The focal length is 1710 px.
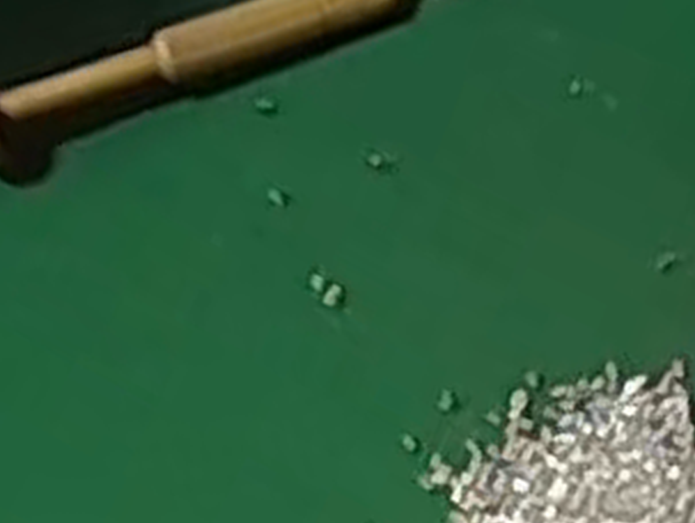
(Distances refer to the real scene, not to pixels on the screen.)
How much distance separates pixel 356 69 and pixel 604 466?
0.265 ft

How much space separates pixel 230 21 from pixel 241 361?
0.190 ft

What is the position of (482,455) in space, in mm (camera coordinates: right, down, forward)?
(21, 29, 258)

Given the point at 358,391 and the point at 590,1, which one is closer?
the point at 358,391

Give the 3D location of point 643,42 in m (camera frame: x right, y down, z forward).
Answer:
(0.050, -0.037, 0.289)

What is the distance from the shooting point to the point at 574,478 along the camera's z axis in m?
0.25

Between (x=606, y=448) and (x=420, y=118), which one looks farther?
(x=420, y=118)

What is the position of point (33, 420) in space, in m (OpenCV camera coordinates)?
(-0.048, 0.025, 0.265)

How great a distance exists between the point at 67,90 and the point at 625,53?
93 mm

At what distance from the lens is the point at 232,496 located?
0.847ft

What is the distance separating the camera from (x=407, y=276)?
27.3cm

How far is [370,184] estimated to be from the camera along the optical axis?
0.919 ft

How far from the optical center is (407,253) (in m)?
0.27

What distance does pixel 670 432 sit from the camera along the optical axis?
0.26 meters

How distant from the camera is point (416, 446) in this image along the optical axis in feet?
0.85

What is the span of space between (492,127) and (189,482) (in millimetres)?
78

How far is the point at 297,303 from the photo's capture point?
0.887ft

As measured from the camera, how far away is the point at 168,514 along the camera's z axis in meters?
0.26

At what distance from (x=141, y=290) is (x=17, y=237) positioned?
0.90 inches

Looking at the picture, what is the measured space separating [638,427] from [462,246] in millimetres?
42
